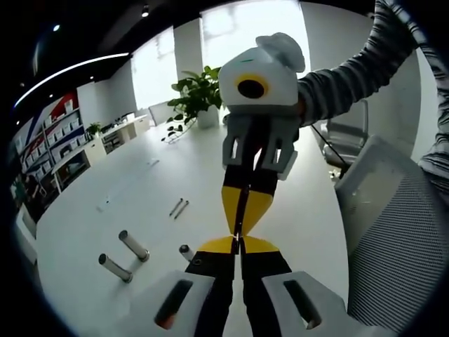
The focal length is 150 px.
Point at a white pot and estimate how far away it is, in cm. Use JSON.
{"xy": [208, 119], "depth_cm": 78.5}
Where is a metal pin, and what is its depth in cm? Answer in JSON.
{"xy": [125, 238], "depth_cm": 15.6}
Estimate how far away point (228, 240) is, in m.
0.107
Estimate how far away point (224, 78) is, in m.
0.111
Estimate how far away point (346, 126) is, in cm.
111.8
